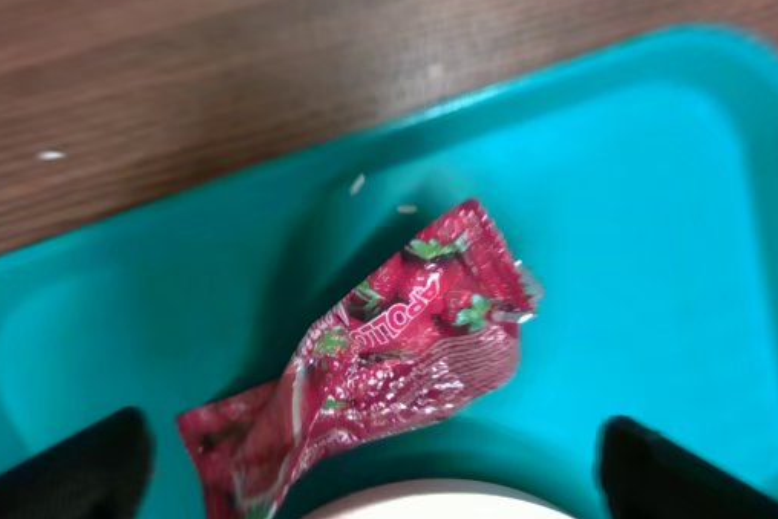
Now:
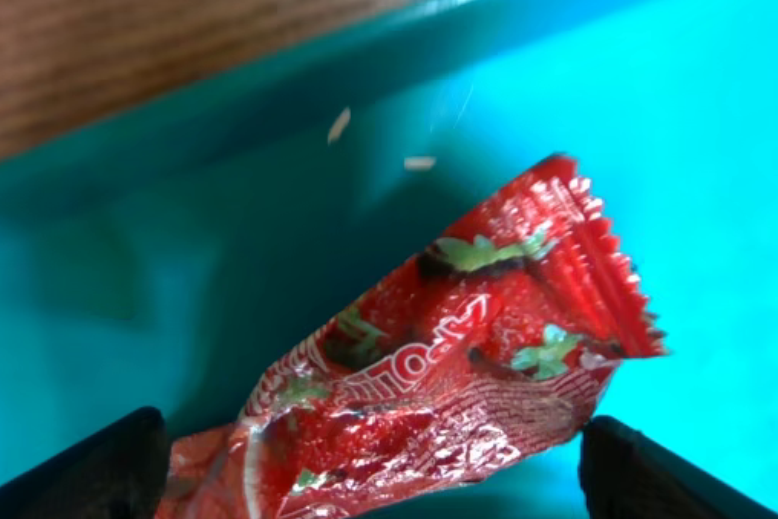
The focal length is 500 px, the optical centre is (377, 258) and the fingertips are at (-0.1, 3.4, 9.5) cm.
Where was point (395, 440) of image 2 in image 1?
[389, 381]
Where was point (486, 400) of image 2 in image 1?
[447, 355]
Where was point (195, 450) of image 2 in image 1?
[253, 398]
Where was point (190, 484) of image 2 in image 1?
[245, 426]
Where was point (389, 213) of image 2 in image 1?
[384, 240]
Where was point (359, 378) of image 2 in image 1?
[367, 328]
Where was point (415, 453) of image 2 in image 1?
[402, 391]
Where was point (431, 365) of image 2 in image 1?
[409, 319]
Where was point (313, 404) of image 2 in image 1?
[337, 354]
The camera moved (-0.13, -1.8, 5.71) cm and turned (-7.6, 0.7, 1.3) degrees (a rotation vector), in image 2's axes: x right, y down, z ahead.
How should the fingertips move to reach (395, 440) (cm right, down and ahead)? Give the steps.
Match in image 1: (389, 381)
Lens distortion: small
Corrected for the turn = (389, 381) rotated by (7.6, -0.7, -1.3) degrees = (385, 312)
Disparity in y = 312 - 440 = -128 px
Pixels from centre = 312 - 258 = 54 px
Depth = (focal length * move down - pixels from centre * move ahead) / disparity = (500 * (-1.8) - 54 * 5.71) / (-128) = (-900 - 308.34) / (-128) = -1208.34 / (-128) = 9.4 cm
Right of the camera = (x - centre x) * depth / focal length = (395 - 377) * 9.4 / 500 = 0.3 cm
Down from the camera = (y - centre y) * depth / focal length = (440 - 258) * 9.4 / 500 = 3.4 cm
From the fingertips = (right, down, depth) - fingertips = (0.3, 3.4, 9.4) - (-0.1, 3.4, 9.5) = (0.4, 0.0, -0.1) cm
Between the fingers? yes
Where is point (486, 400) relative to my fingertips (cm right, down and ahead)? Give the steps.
Match in image 1: (447, 355)
Lens distortion: small
Corrected for the turn = (447, 355) rotated by (7.6, -0.7, -1.3) degrees = (441, 286)
Disparity in y = 286 - 400 = -114 px
Pixels from centre = 286 - 258 = 28 px
Depth = (focal length * move down - pixels from centre * move ahead) / disparity = (500 * (-1.8) - 28 * 5.71) / (-114) = (-900 - 159.88) / (-114) = -1059.88 / (-114) = 9.3 cm
Right of the camera = (x - centre x) * depth / focal length = (486 - 377) * 9.3 / 500 = 2.0 cm
Down from the camera = (y - centre y) * depth / focal length = (400 - 258) * 9.3 / 500 = 2.6 cm
From the fingertips = (right, down, depth) - fingertips = (2.0, 2.6, 9.3) - (-0.1, 3.4, 9.5) = (2.1, -0.8, -0.2) cm
Between the fingers? maybe
